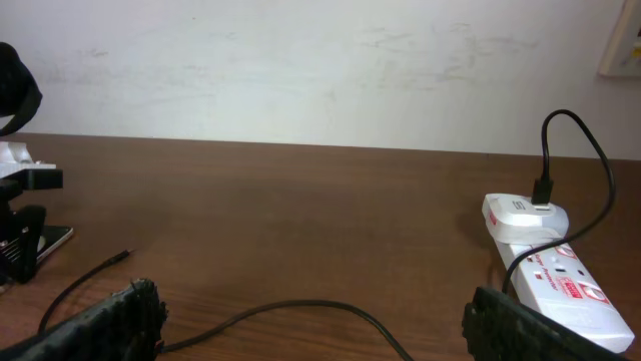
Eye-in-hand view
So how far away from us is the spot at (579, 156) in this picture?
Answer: 55.8 centimetres
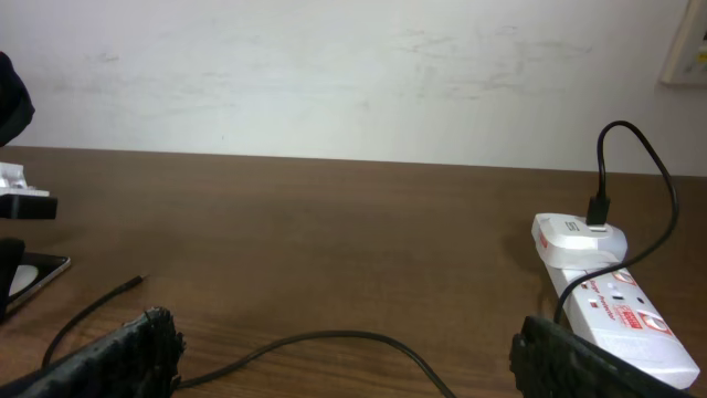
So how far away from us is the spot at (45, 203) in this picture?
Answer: 36.3 centimetres
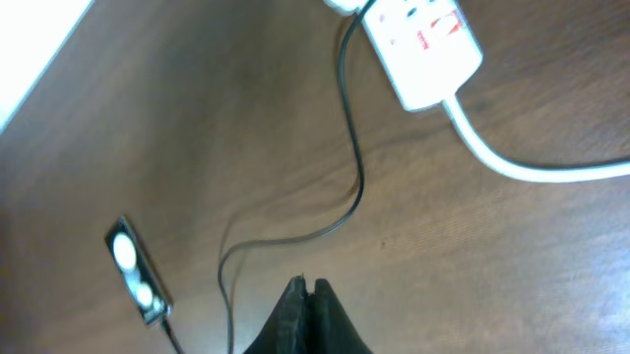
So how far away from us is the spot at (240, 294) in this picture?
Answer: 40.5 centimetres
